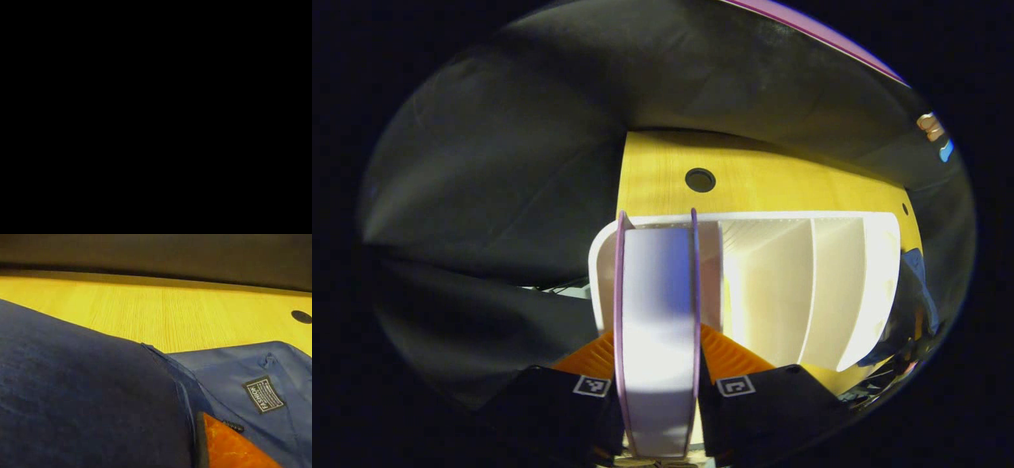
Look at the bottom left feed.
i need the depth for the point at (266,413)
About 24.9 centimetres.
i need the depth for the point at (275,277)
About 53.6 centimetres.
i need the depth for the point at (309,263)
About 50.8 centimetres.
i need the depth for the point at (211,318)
About 45.4 centimetres.
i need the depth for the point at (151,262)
About 47.3 centimetres.
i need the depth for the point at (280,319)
About 48.3 centimetres.
